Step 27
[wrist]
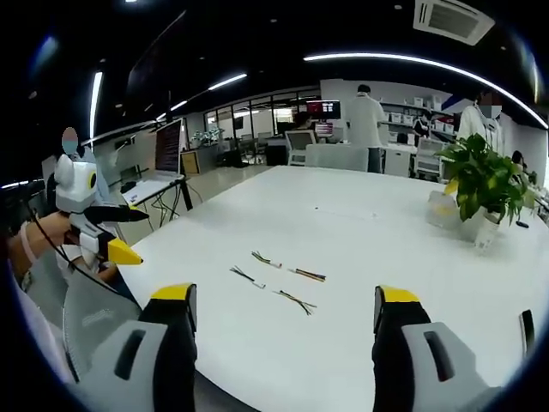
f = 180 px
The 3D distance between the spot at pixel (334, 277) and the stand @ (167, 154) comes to 80.6 centimetres.
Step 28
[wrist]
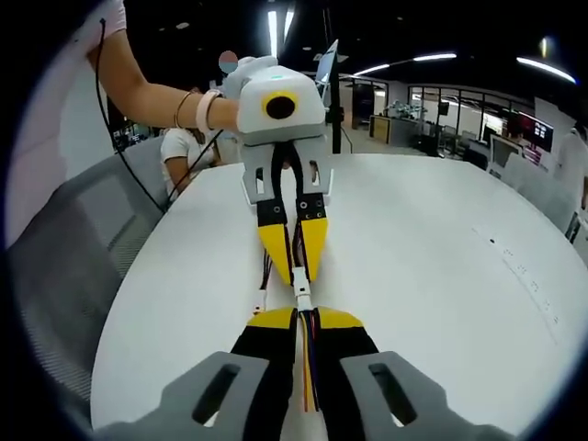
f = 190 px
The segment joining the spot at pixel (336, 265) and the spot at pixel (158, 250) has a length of 25.9 centimetres.
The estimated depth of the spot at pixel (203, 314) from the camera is 15.7 centimetres.
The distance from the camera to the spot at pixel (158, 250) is 23.6 centimetres.
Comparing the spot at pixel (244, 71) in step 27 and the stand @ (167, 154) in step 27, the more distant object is the spot at pixel (244, 71) in step 27.
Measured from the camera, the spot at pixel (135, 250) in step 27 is 45.6 centimetres away.
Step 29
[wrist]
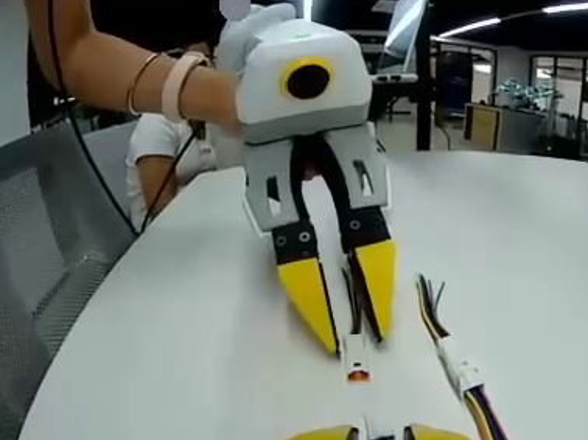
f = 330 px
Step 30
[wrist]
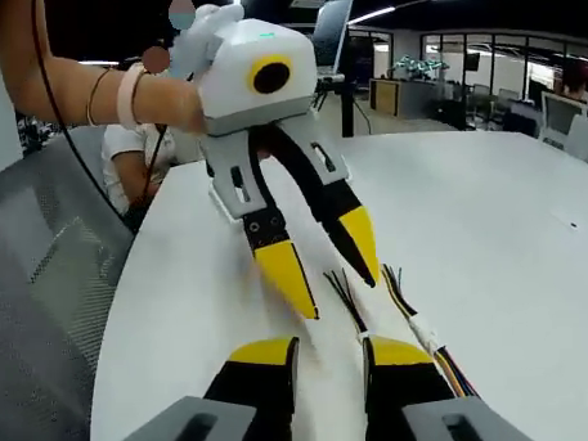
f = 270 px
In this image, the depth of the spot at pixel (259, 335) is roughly 18.7 centimetres.
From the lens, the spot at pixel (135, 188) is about 70.0 centimetres away.
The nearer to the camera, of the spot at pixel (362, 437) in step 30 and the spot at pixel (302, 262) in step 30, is the spot at pixel (362, 437) in step 30.
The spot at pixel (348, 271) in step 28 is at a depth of 20.1 centimetres.
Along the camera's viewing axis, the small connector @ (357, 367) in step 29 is 13.9 centimetres out.
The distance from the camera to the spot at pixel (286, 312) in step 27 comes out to 28.0 centimetres.
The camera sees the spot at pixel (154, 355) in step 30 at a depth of 17.1 centimetres.
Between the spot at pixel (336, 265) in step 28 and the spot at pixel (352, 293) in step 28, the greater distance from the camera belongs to the spot at pixel (336, 265) in step 28.
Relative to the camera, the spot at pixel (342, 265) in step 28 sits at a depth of 21.0 centimetres.
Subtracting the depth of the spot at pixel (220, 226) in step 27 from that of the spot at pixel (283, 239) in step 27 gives -9.1 centimetres.
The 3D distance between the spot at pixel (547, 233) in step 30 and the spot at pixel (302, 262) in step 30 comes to 31.9 centimetres.
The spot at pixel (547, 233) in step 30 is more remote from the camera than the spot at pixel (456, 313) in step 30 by 5.8 centimetres.
